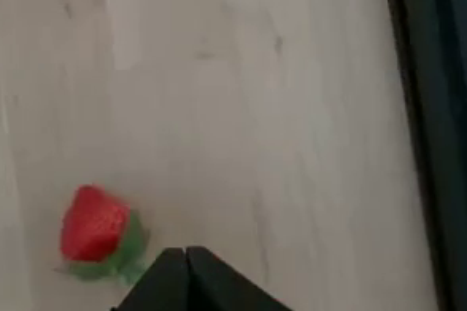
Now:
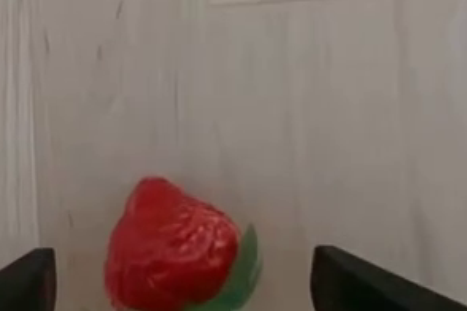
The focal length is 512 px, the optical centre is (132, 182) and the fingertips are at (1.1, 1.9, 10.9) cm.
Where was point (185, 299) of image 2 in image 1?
[104, 254]
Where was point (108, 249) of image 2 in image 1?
[60, 227]
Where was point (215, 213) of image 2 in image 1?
[119, 200]
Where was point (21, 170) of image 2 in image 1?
[7, 182]
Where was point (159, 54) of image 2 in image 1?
[87, 103]
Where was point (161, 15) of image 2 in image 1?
[87, 78]
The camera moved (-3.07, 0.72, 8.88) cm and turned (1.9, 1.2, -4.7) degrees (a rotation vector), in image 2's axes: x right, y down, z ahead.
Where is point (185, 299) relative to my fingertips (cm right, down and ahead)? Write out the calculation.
In image 1: (104, 254)
Lens distortion: small
Corrected for the turn = (104, 254) rotated by (-1.9, -1.2, 4.7) degrees = (87, 269)
Parallax in x = 87 − 185 = -98 px
Pixels from centre = 87 − 132 = -45 px
Depth = (focal length × move right − pixels from centre × move ahead) ÷ parallax = (512 × (-3.07) − (-45) × 8.88) ÷ (-98) = (-1571.84 − (-399.6)) ÷ (-98) = -1172.24 ÷ (-98) = 12.0 cm
Right of the camera = (x − centre x) × depth ÷ focal length = (185 − 132) × 12.0 ÷ 512 = 1.2 cm
Down from the camera = (y − centre y) × depth ÷ focal length = (299 − 182) × 12.0 ÷ 512 = 2.7 cm
Offset = (right, down, depth) − fingertips = (1.2, 2.7, 12.0) − (1.1, 1.9, 10.9) = (0.1, 0.8, 1.1) cm
Between the fingers? maybe
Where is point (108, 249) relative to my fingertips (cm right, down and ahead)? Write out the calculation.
In image 1: (60, 227)
Lens distortion: small
Corrected for the turn = (60, 227) rotated by (-1.9, -1.2, 4.7) degrees = (45, 238)
Parallax in x = 45 − 108 = -63 px
Pixels from centre = 45 − 132 = -87 px
Depth = (focal length × move right − pixels from centre × move ahead) ÷ parallax = (512 × (-3.07) − (-87) × 8.88) ÷ (-63) = (-1571.84 − (-772.56)) ÷ (-63) = -799.28 ÷ (-63) = 12.7 cm
Right of the camera = (x − centre x) × depth ÷ focal length = (108 − 132) × 12.7 ÷ 512 = -0.6 cm
Down from the camera = (y − centre y) × depth ÷ focal length = (249 − 182) × 12.7 ÷ 512 = 1.7 cm
Offset = (right, down, depth) − fingertips = (-0.6, 1.7, 12.7) − (1.1, 1.9, 10.9) = (-1.7, -0.2, 1.8) cm
Between the fingers? no
